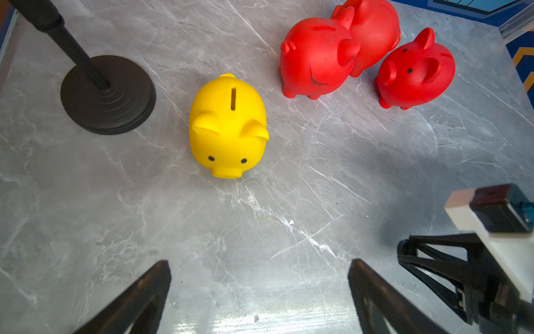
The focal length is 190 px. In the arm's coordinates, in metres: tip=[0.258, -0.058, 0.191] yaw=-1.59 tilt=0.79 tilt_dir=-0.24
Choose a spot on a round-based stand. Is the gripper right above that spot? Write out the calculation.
Round-based stand: pixel (109, 95)
Where the gripper would land: (233, 242)
Offset right in the picture ≈ -0.178 m
Offset up in the picture ≈ 0.181 m
Picture right, in the arm's axes = (cos(yaw), sin(yaw)) = (cos(-1.59), sin(-1.59)) = (-0.019, -1.000)
Picture up, in the arm's axes = (-sin(yaw), cos(yaw)) = (1.000, -0.019)
Move = offset right × picture right + offset up × picture up = -0.178 × (-0.019, -1.000) + 0.181 × (1.000, -0.019) = (0.184, 0.175) m
Target = tip + move = (0.258, -0.058) + (0.184, 0.175) = (0.442, 0.117) m
Distance to move = √(0.184² + 0.175²) = 0.254 m
Lined up (within 0.02 m)? 0.254 ≥ 0.02, so no
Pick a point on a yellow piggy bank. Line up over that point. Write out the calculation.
Yellow piggy bank: pixel (228, 127)
Where the gripper would land: (233, 242)
Offset right in the picture ≈ -0.018 m
Offset up in the picture ≈ 0.113 m
Picture right, in the arm's axes = (cos(yaw), sin(yaw)) = (cos(-1.59), sin(-1.59)) = (-0.019, -1.000)
Picture up, in the arm's axes = (-sin(yaw), cos(yaw)) = (1.000, -0.019)
Move = offset right × picture right + offset up × picture up = -0.018 × (-0.019, -1.000) + 0.113 × (1.000, -0.019) = (0.113, 0.016) m
Target = tip + move = (0.258, -0.058) + (0.113, 0.016) = (0.371, -0.042) m
Distance to move = √(0.113² + 0.016²) = 0.114 m
Already lined up (within 0.02 m)? 0.114 ≥ 0.02, so no
